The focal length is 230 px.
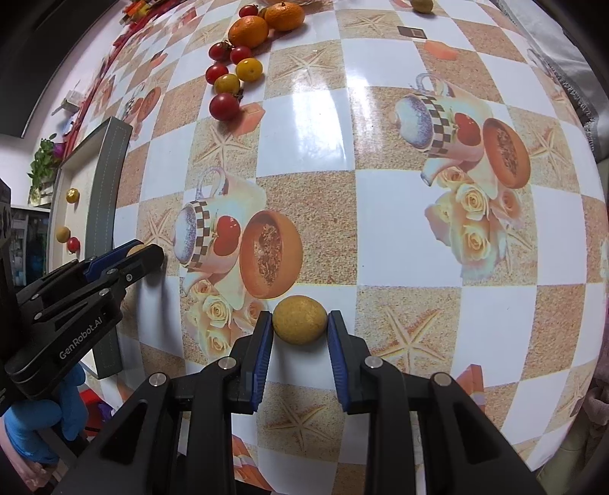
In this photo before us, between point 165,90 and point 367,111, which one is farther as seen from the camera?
point 165,90

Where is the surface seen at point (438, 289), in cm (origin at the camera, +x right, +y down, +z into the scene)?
(7.7, 1.6, 11.2)

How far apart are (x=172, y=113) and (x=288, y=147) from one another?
5.60 inches

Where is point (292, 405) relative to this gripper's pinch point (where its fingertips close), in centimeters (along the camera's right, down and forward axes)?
(-0.5, 6.0, 0.4)

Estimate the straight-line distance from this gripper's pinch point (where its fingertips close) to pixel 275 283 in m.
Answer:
0.03

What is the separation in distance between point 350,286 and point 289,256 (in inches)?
1.53

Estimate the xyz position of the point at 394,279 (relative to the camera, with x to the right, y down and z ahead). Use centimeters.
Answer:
(5.2, 1.0, 12.0)

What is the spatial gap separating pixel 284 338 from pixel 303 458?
0.11 metres

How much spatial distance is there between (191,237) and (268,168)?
74 millimetres

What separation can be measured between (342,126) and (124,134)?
0.24 m

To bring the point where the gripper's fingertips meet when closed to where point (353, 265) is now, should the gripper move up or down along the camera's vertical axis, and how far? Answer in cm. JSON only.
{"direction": "up", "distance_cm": 3.4}

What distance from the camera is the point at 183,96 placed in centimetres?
17.0

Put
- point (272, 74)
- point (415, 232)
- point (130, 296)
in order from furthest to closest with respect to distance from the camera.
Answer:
point (130, 296), point (272, 74), point (415, 232)

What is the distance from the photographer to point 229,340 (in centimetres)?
14.7

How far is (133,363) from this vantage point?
0.596 ft

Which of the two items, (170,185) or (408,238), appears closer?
(408,238)

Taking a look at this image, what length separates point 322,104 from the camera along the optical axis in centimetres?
13.2

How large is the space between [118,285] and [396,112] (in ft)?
0.67

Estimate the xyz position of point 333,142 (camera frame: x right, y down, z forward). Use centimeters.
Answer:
(2.1, -7.2, 13.0)

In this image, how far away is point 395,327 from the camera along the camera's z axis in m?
0.12

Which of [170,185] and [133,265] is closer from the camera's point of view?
[133,265]

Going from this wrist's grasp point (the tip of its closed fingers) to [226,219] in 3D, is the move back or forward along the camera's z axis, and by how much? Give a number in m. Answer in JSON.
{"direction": "forward", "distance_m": 0.019}

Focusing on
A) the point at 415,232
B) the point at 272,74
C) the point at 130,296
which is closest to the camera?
the point at 415,232

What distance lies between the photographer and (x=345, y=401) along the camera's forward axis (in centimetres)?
6.8

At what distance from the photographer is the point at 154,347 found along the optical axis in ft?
0.56

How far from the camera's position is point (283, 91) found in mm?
140

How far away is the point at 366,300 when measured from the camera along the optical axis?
0.406ft
